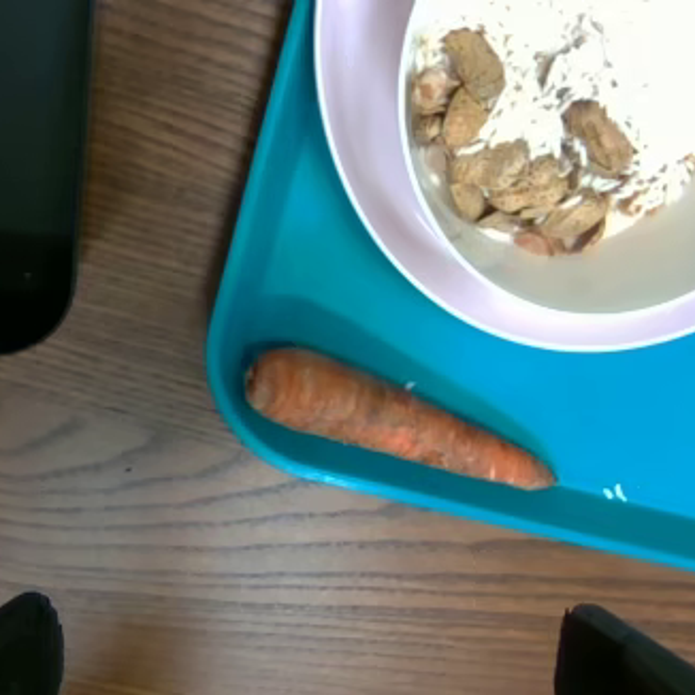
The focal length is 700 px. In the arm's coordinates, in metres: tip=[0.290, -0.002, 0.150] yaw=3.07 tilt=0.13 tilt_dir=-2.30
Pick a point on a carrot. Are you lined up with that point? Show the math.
Carrot: at (320, 397)
Going straight down, the gripper lands at: (273, 326)
Error right in the picture: about 0.015 m
Error up in the picture: about -0.017 m
Picture right, in the arm's axes = (cos(yaw), sin(yaw)) = (cos(3.07), sin(3.07)) = (-0.997, 0.072)
Picture up, in the arm's axes = (-sin(yaw), cos(yaw)) = (-0.072, -0.997)
Move = error right * picture right + error up * picture up = 0.015 * (-0.997, 0.072) + (-0.017) * (-0.072, -0.997) = (-0.014, 0.018) m
New position = tip + move = (0.290, -0.002) + (-0.014, 0.018) = (0.276, 0.016) m
Length of the move = sqrt((-0.014)^2 + 0.018^2) = 0.023 m
Lined up (within 0.02 m)? 0.023 >= 0.02, so no
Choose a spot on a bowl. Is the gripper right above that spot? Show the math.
Bowl: at (619, 299)
Going straight down, the gripper lands at: (273, 326)
Error right in the picture: about 0.100 m
Error up in the picture: about 0.019 m
Picture right, in the arm's axes = (cos(yaw), sin(yaw)) = (cos(3.07), sin(3.07)) = (-0.997, 0.072)
Picture up, in the arm's axes = (-sin(yaw), cos(yaw)) = (-0.072, -0.997)
Move = error right * picture right + error up * picture up = 0.100 * (-0.997, 0.072) + 0.019 * (-0.072, -0.997) = (-0.101, -0.012) m
New position = tip + move = (0.290, -0.002) + (-0.101, -0.012) = (0.189, -0.014) m
Length of the move = sqrt((-0.101)^2 + (-0.012)^2) = 0.102 m
Lined up (within 0.02 m)? 0.102 >= 0.02, so no
